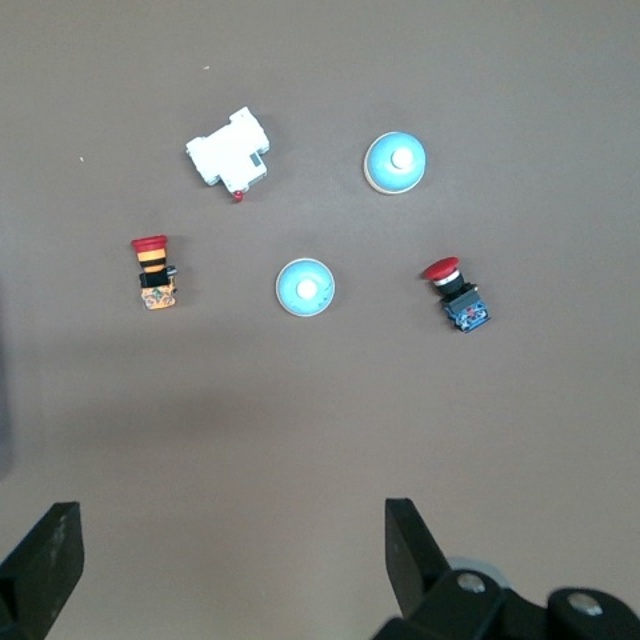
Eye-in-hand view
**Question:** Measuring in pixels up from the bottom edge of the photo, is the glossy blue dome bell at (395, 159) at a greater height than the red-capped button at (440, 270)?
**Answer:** yes

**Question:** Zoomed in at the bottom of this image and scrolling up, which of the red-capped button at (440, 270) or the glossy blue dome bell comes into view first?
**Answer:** the red-capped button

